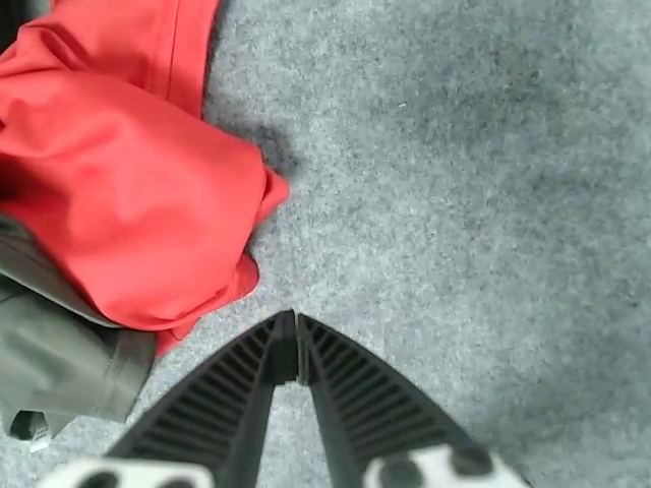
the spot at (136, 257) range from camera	17.4 cm
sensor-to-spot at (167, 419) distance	8.7 cm
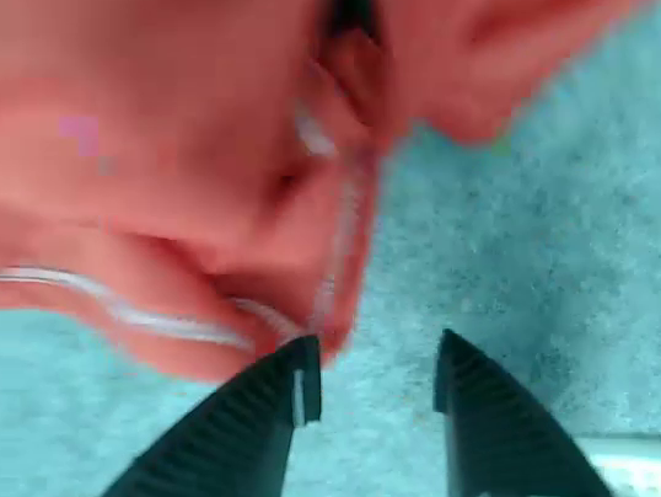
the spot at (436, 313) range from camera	18.2 cm
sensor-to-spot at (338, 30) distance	13.7 cm
